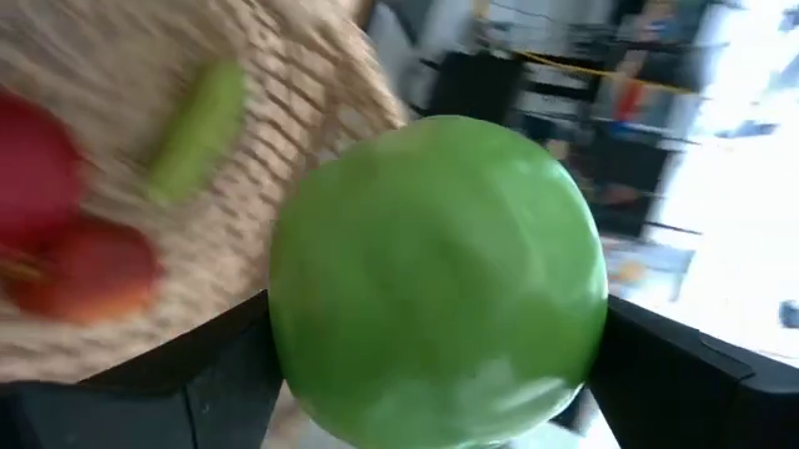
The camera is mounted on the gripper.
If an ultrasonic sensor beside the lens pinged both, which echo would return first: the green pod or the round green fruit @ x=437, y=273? the round green fruit
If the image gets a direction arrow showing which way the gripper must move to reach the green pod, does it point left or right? left
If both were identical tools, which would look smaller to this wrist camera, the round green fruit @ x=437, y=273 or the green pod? the green pod
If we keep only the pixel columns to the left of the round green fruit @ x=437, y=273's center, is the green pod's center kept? yes
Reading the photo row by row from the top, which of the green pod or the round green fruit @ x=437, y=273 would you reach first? the green pod
